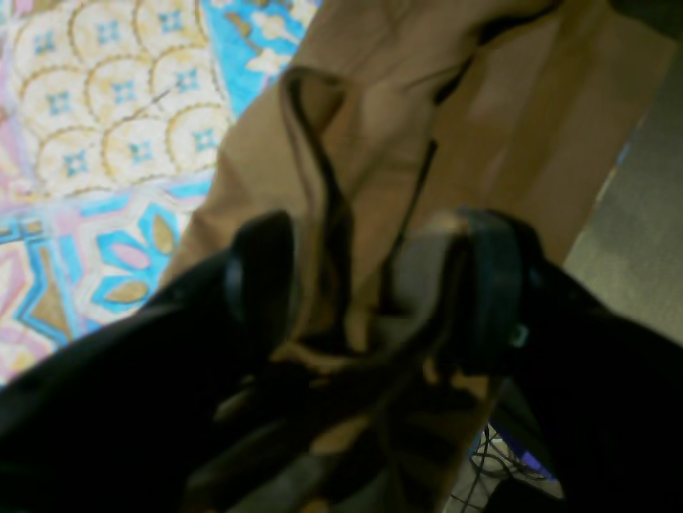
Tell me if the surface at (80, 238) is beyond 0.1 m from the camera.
Yes
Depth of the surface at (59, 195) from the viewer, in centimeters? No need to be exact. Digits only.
19
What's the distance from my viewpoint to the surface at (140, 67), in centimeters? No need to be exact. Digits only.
19
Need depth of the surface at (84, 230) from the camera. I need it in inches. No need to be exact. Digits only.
8
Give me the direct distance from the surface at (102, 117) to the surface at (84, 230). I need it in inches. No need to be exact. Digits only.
2
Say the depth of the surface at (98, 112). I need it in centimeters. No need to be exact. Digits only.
19
